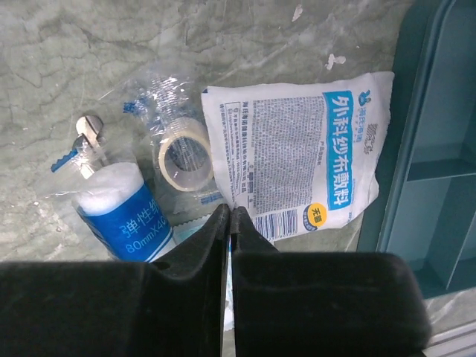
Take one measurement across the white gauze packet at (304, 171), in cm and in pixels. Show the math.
Real size: about 8.8 cm
Edges: (297, 84), (310, 231)
Apparent size = sqrt((310 - 297)^2 + (231 - 84)^2) = 148 px
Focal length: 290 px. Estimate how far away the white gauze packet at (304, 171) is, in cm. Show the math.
Depth = focal length * real size / apparent size = 290 * 8.8 / 148 = 17.2 cm
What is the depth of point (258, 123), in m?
0.151
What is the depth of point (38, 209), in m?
0.151
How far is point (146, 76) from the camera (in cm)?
14.0
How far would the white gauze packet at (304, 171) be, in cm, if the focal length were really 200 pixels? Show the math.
Depth = focal length * real size / apparent size = 200 * 8.8 / 148 = 11.9 cm
